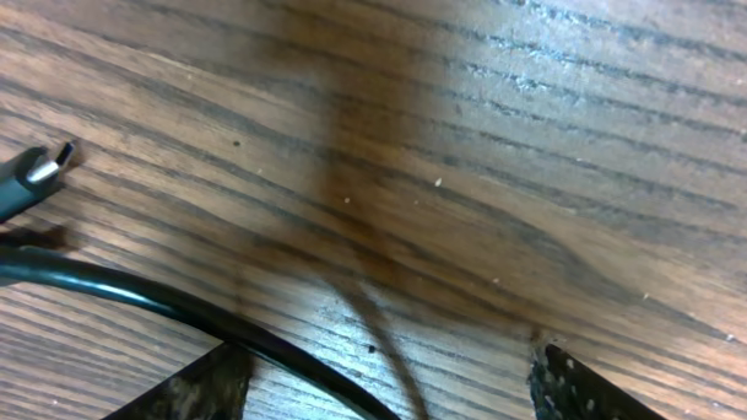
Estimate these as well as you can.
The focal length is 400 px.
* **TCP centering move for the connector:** 2.7 inches left / 1.9 inches up
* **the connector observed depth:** 3.0 inches
